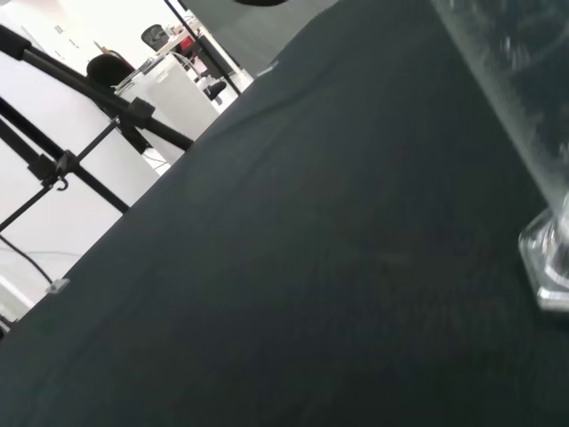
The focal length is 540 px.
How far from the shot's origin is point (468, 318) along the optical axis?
0.189 meters

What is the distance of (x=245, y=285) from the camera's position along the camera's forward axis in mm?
314

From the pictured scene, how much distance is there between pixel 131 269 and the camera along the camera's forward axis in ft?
1.577

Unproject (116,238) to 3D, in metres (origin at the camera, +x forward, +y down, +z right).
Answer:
(0.601, 0.027, -0.188)

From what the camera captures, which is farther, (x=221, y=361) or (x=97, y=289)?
(x=97, y=289)

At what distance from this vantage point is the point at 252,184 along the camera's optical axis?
447 millimetres

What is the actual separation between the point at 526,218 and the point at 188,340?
0.625 feet

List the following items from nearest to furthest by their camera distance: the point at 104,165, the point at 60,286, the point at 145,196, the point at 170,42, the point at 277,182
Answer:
the point at 277,182 < the point at 60,286 < the point at 145,196 < the point at 104,165 < the point at 170,42

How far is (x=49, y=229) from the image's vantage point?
2426 millimetres

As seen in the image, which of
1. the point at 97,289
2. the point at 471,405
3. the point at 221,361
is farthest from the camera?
the point at 97,289

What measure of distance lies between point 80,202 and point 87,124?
447mm

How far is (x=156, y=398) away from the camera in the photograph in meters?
0.282

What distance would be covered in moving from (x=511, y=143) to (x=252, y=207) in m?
0.202

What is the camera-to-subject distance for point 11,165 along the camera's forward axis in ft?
7.660

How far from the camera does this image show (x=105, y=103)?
75.6 cm

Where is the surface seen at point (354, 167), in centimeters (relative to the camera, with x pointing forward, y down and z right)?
(34.5, -3.0, 4.3)

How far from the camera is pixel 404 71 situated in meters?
0.424

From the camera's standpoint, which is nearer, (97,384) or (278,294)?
(278,294)

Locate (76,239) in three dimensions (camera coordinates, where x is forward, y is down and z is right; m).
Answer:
(2.510, 0.117, -0.968)

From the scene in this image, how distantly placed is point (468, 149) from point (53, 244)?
95.70 inches

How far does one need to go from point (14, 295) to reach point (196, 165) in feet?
6.582

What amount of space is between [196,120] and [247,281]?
2598 mm

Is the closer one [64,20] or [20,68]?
[20,68]
